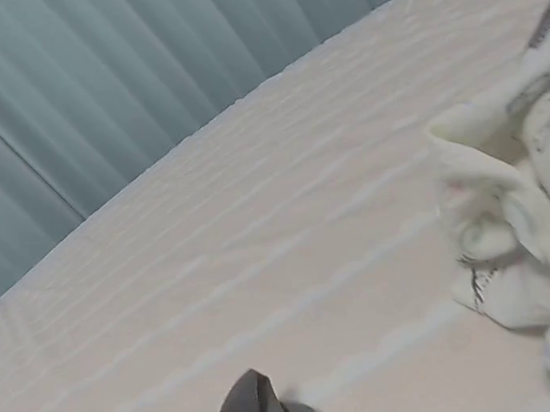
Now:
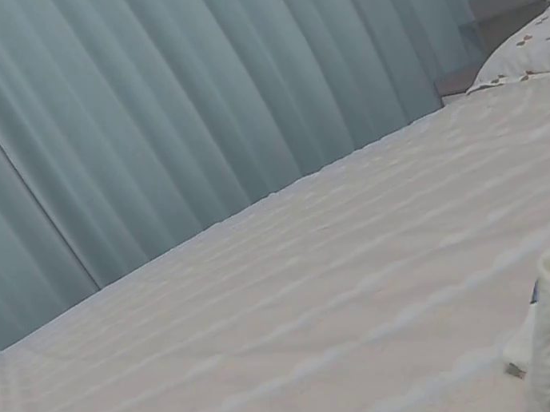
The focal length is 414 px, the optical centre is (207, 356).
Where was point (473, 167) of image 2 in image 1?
[426, 53]
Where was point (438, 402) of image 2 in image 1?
[388, 261]
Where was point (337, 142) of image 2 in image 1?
[300, 40]
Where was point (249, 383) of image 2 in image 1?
[232, 272]
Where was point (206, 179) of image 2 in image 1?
[172, 94]
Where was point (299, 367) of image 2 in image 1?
[273, 252]
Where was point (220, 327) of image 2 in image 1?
[202, 231]
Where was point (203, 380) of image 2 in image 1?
[192, 278]
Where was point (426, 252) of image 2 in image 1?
[380, 138]
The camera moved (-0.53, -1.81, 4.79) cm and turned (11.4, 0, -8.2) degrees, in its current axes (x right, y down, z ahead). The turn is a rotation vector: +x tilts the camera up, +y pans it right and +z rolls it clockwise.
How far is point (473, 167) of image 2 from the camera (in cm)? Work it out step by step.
In image 1: (426, 53)
Lens distortion: too large to triangulate
Estimated depth ≈ 43.2 cm
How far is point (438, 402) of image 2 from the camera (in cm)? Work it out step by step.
In image 1: (388, 261)
Lens distortion: too large to triangulate
Estimated depth ≈ 20.4 cm
